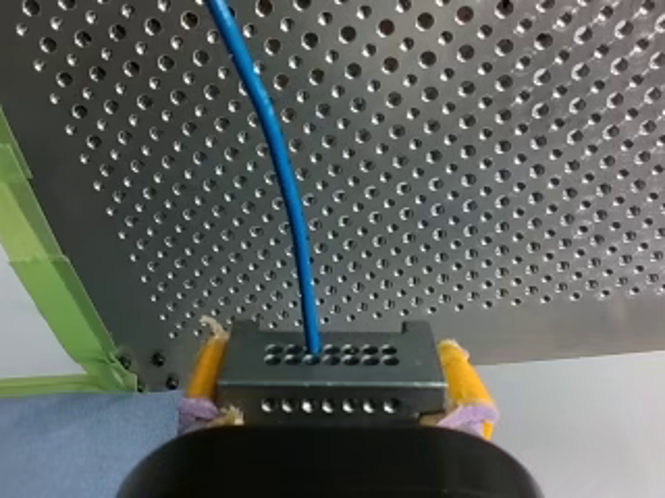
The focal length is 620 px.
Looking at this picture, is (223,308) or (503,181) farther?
(223,308)

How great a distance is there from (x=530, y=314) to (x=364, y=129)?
0.197m

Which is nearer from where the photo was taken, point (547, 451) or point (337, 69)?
point (337, 69)

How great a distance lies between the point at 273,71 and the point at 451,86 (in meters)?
0.099

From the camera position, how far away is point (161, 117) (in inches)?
14.40

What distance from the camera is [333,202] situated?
40.1 centimetres

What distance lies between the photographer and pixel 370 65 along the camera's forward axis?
0.343 m

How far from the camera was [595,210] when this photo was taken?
0.400 metres

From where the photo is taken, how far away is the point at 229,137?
1.225 feet

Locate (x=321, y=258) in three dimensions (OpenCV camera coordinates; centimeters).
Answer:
(-0.8, 0.6, 43.0)

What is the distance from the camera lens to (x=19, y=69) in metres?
0.350

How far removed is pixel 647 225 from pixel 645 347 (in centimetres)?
12.1

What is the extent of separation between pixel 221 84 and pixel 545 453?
1.683 feet

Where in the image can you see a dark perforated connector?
(329, 370)

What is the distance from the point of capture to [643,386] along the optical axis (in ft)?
1.916

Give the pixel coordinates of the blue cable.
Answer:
[287,196]

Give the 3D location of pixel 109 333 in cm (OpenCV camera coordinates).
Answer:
(-17.5, 6.6, 48.7)

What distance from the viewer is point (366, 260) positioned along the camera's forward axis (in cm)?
43.2

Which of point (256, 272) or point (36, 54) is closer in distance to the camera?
point (36, 54)
